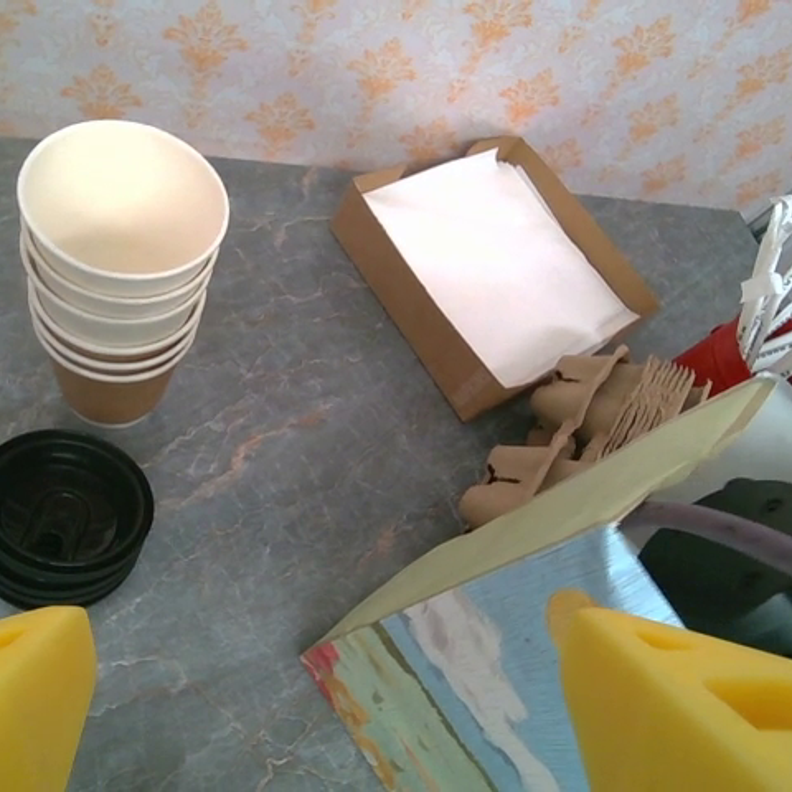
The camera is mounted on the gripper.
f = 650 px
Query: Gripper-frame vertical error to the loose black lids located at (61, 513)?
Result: Go 5.2 in down.
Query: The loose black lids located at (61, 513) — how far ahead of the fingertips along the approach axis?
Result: 8.3 in more.
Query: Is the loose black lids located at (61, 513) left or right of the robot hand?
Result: Pretty sure it's left.
